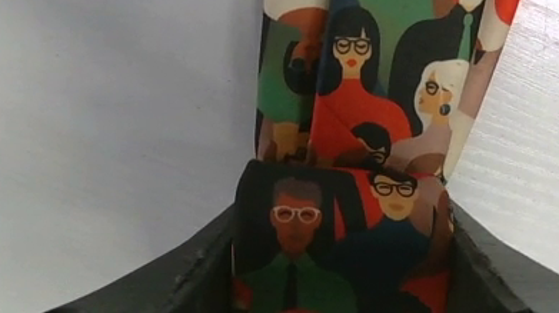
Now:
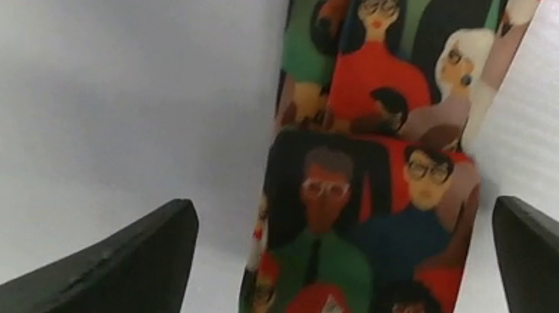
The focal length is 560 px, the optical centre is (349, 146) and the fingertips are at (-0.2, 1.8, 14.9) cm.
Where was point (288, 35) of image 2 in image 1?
[262, 77]
